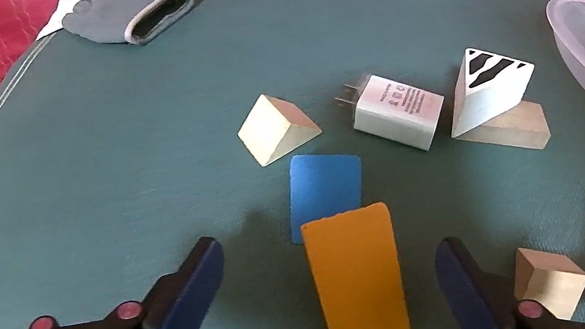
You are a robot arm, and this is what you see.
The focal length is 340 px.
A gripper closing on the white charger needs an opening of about 1.2 inches.
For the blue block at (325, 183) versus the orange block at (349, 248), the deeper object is the blue block.
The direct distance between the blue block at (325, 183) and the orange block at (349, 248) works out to 1.5 inches.
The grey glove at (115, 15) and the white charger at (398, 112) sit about 12.1 inches from each other.
